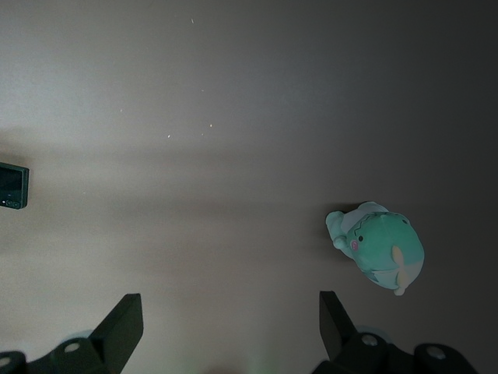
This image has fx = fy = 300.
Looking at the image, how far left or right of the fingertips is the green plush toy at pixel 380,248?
It comes to 19.4 cm to the right.
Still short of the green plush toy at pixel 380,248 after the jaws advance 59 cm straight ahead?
No.
